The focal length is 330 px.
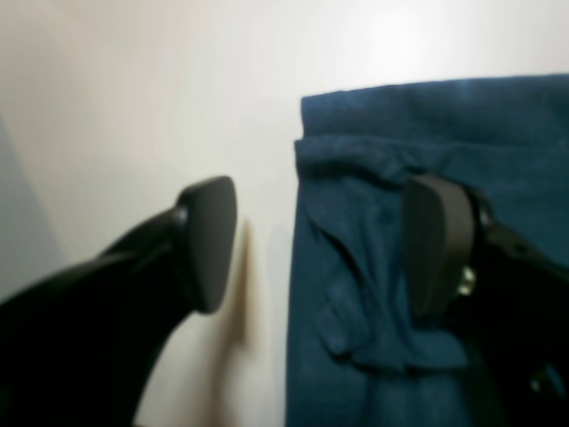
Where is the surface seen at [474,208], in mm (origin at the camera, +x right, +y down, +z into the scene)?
(45, -1, 73)

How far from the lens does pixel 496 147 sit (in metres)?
0.10

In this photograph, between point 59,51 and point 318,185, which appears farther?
point 59,51

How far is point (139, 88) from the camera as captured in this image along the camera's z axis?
15.8cm

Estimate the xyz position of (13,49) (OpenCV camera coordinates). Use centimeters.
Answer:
(-13.8, -8.4, 18.4)

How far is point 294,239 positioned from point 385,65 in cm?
7.5

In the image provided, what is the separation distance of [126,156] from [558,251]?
0.572ft

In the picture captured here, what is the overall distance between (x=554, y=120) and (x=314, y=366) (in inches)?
4.49

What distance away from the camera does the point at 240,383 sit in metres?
0.14

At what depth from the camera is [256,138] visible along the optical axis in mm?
139

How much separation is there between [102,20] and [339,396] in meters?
0.19

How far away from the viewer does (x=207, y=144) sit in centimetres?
14.6

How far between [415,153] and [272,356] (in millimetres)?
96

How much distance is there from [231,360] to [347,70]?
127 millimetres

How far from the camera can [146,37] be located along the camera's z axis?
0.16 meters

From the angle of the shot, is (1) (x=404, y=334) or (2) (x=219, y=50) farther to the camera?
(2) (x=219, y=50)

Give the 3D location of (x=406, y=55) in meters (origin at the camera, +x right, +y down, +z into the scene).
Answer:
(0.046, -0.059, 0.119)

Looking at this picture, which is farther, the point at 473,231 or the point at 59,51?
the point at 59,51

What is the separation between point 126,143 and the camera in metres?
0.16

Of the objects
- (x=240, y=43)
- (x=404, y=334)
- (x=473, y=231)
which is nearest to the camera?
(x=473, y=231)

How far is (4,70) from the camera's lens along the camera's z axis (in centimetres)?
18.6

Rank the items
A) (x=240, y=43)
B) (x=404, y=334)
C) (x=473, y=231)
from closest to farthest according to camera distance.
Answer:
1. (x=473, y=231)
2. (x=404, y=334)
3. (x=240, y=43)

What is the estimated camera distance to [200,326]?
0.14 m
